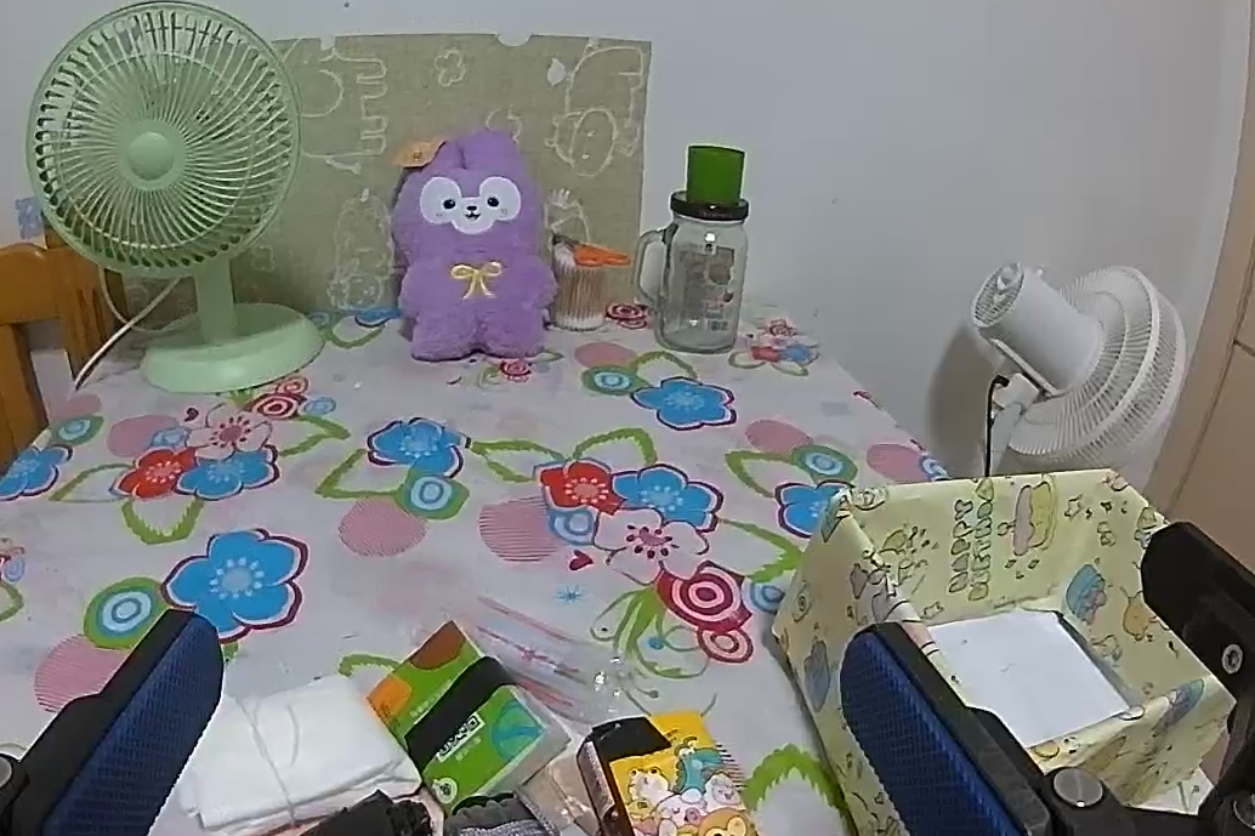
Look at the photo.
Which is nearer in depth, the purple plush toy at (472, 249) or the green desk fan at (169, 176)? The green desk fan is the nearer one.
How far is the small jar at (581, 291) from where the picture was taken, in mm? I'd estimate 710 mm.
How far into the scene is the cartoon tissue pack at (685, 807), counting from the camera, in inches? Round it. The cartoon tissue pack at (685, 807) sits about 10 in away.
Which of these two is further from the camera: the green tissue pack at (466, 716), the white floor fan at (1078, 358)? That would be the white floor fan.
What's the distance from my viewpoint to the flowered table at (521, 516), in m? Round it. About 0.45 m from the camera.
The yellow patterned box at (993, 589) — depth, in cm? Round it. The camera is 33 cm from the yellow patterned box at (993, 589).
